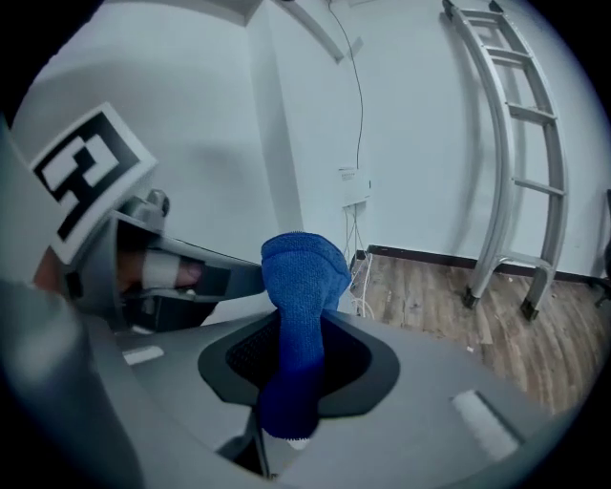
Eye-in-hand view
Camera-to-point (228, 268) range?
about 9.2 cm

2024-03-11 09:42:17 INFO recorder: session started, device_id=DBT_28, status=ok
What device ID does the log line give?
The device ID in the log line is DBT_28.

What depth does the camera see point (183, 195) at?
about 25.6 cm

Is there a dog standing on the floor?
No, there isn't one.

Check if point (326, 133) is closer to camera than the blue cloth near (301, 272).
no

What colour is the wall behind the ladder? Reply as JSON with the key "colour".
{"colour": "white"}

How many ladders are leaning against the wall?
There is one ladder leaning against the wall.

